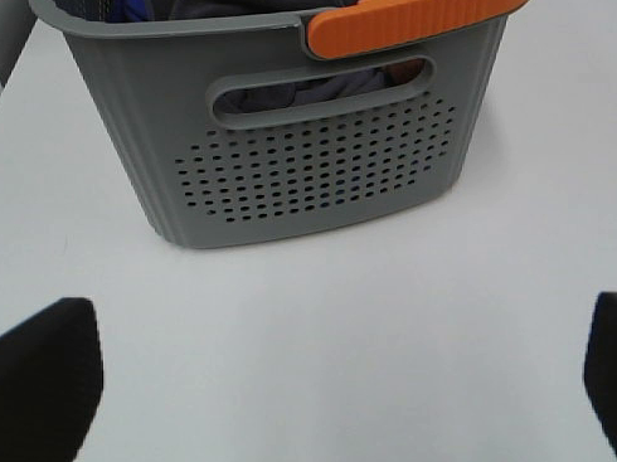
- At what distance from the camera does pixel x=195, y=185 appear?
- Looks like 36.6 centimetres.
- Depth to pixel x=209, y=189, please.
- Around 37.0 centimetres.
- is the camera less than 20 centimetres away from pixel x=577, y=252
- no
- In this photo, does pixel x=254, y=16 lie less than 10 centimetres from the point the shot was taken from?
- no
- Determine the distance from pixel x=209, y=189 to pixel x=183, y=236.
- Around 5.4 centimetres.
